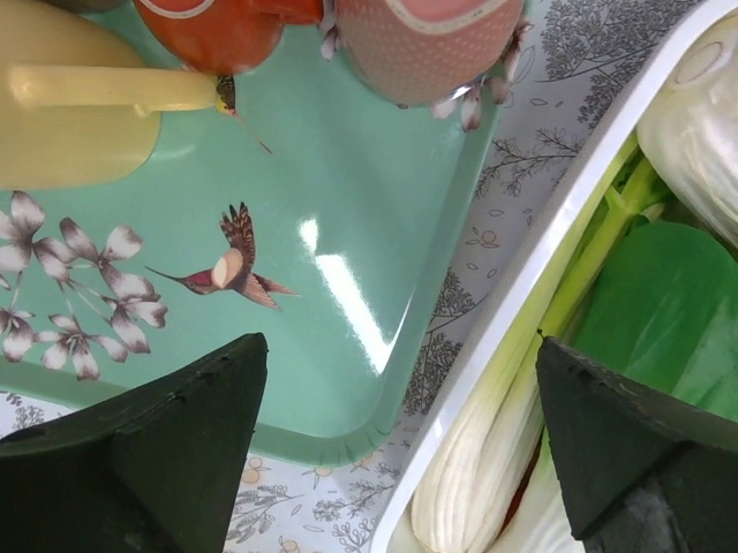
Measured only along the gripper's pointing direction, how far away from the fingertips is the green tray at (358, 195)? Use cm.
Only counting the approach direction, the green tray at (358, 195) is forward of the fingertip plane by 12.8 cm.
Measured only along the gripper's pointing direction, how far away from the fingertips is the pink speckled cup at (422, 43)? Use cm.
Only counting the approach direction, the pink speckled cup at (422, 43) is forward of the fingertip plane by 8.3 cm.
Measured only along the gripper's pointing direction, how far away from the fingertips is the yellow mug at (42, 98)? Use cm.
Only counting the approach direction, the yellow mug at (42, 98) is forward of the fingertip plane by 7.1 cm.
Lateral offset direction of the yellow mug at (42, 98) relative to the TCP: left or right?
To grasp the yellow mug at (42, 98), the jaws have to slide left.
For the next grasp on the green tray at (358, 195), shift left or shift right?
With the gripper as reference, the green tray at (358, 195) sits to the left.
